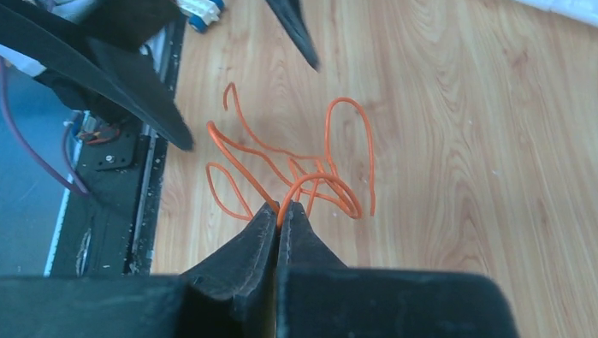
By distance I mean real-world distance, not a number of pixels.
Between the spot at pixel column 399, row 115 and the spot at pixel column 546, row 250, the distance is 0.20m.
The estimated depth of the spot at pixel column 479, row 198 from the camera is 0.38m.
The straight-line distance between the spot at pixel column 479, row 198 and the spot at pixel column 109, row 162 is 0.49m.
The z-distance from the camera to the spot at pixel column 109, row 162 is 0.53m.
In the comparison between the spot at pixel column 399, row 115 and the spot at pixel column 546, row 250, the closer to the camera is the spot at pixel column 546, row 250.
